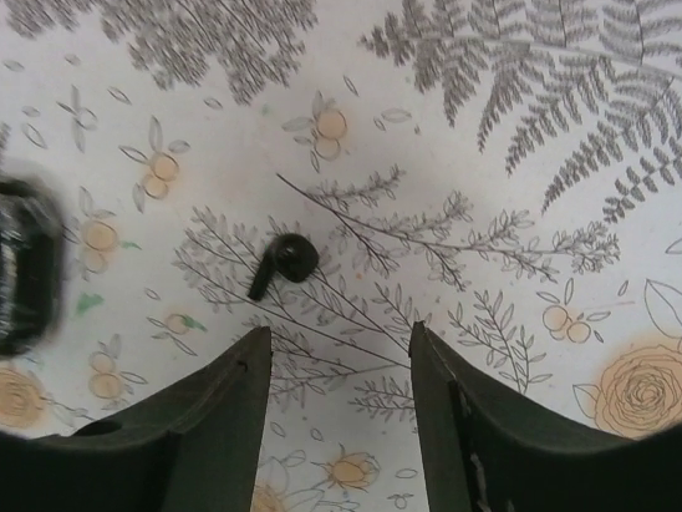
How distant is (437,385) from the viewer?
10.4 cm

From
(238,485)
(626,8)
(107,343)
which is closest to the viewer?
(238,485)

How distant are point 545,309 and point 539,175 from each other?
4.8cm

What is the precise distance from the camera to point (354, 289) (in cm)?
17.9

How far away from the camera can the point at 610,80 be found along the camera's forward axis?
6.24 inches

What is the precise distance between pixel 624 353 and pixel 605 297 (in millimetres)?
23

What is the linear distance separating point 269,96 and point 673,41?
0.131 m

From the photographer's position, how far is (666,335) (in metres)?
0.174

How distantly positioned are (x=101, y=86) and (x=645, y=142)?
7.29 inches

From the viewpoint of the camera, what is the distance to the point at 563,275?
172mm

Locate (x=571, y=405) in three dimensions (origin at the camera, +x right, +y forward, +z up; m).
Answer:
(0.088, 0.182, -0.057)

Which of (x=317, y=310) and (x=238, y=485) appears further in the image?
(x=317, y=310)

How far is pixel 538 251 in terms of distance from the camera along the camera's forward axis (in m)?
0.171

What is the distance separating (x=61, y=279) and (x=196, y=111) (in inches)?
3.27

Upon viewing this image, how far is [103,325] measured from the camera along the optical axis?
0.189m

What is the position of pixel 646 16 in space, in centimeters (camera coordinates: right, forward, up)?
(9.6, 15.4, 7.5)

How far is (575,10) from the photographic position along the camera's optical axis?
0.155 metres

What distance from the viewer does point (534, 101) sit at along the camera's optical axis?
162mm

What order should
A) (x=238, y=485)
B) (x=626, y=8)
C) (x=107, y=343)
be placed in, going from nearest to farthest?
1. (x=238, y=485)
2. (x=626, y=8)
3. (x=107, y=343)

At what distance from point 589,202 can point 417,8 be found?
0.283ft

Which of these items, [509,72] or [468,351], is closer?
[509,72]

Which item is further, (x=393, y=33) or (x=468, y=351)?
(x=468, y=351)

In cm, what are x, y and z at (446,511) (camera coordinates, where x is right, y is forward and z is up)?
(2.1, 9.6, -5.2)
